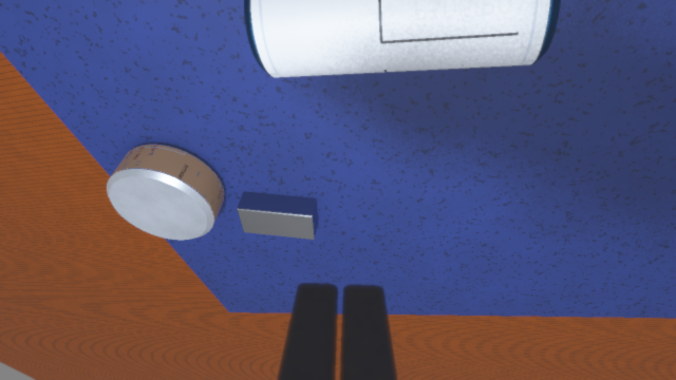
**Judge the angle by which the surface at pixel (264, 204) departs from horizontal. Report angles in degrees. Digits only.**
90

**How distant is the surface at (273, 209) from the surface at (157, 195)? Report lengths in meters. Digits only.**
0.087

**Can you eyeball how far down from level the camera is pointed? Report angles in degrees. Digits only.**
42

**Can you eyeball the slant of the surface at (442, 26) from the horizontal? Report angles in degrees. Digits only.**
11

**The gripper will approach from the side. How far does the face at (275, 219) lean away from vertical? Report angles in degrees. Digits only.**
89

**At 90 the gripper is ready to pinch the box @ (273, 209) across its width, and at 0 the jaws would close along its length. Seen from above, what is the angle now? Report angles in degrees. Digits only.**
1

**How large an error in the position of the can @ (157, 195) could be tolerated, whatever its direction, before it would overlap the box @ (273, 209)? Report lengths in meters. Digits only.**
0.015

